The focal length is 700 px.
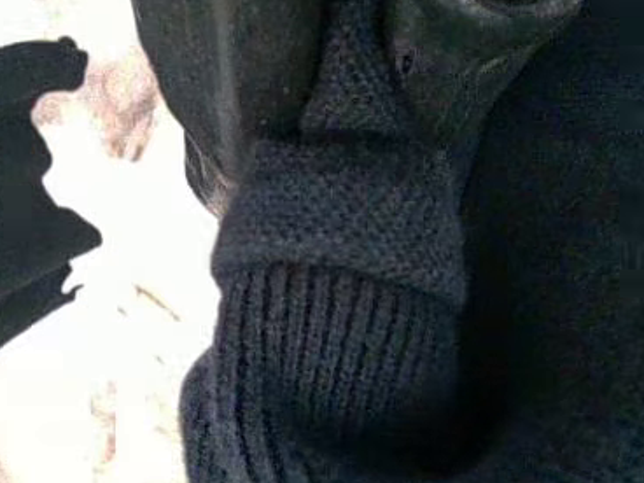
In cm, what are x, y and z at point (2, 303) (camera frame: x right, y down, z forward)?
(-33.9, 6.6, 71.7)

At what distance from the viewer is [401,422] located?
6.2 cm

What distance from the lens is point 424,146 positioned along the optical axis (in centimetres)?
6.6

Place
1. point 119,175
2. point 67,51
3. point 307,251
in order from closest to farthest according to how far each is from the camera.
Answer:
point 307,251
point 67,51
point 119,175

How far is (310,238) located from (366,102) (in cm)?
1.3

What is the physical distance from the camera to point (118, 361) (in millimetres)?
1102

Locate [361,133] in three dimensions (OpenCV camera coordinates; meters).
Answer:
(0.003, -0.010, 0.064)

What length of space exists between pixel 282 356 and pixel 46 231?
743 millimetres

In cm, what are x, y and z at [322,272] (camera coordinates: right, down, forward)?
(0.0, 0.3, 5.9)

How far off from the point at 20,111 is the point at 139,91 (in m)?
0.225

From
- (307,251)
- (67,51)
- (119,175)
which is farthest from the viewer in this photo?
(119,175)

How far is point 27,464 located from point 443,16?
4.593 feet

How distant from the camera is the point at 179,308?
1.027m

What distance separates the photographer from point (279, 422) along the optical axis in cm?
6.0

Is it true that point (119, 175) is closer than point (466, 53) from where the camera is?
No

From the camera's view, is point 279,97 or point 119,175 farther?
point 119,175

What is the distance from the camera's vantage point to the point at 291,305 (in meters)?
0.060

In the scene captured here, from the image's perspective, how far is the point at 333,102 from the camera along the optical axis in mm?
63

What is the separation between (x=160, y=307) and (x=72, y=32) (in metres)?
0.401

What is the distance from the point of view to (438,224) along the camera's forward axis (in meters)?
0.063

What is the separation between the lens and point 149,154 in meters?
0.942

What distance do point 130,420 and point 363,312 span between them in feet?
3.849

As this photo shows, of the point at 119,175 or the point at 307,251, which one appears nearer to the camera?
the point at 307,251
